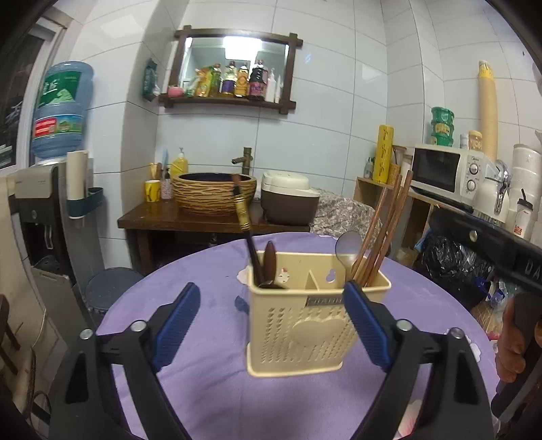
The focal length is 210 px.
additional distance the spot at column 309, row 145 beyond the spot at column 106, row 184 ... 50.4 centimetres.
camera range to the spot at column 240, row 80 ... 88.2 centimetres.
the spot at column 269, row 354 distance from lens ... 20.0 centimetres.
